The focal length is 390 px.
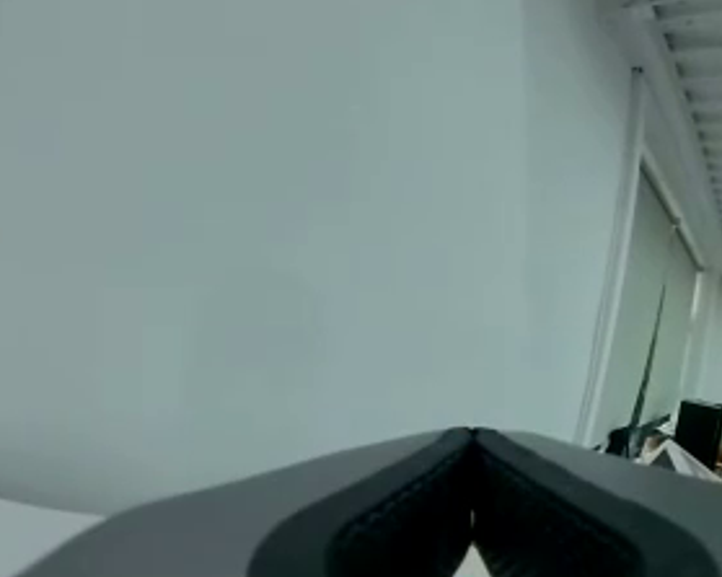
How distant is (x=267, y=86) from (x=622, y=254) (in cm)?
139.5

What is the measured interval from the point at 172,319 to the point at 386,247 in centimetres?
35.5

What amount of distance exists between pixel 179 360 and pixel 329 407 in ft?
0.841

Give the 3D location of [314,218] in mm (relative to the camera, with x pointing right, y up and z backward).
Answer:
(-73, 105, -601)

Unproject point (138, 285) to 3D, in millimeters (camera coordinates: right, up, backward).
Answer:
(-277, -1, -484)

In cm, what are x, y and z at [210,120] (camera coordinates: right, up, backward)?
(-20.5, 21.3, -49.4)

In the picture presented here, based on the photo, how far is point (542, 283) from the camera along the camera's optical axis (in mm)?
1014

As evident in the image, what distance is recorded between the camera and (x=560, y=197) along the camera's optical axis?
1013mm

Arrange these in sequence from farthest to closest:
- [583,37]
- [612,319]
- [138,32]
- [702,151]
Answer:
[702,151] > [612,319] > [583,37] > [138,32]

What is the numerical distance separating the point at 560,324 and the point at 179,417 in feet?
3.434

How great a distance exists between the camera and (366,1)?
57.0 centimetres

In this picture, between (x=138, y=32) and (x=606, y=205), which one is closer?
(x=138, y=32)

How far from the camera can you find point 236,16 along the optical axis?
474 millimetres

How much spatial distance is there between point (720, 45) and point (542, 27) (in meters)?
1.161

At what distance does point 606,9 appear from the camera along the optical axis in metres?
1.017

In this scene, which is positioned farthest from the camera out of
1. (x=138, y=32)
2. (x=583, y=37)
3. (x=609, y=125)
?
(x=609, y=125)

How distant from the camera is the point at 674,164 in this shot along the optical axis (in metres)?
1.804

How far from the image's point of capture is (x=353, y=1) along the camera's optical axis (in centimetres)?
55.6

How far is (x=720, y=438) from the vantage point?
2183 millimetres

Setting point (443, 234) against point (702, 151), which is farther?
point (702, 151)

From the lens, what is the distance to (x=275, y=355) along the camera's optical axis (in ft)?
1.971

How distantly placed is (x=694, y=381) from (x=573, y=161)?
377.4cm

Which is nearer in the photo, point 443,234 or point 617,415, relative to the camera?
point 443,234
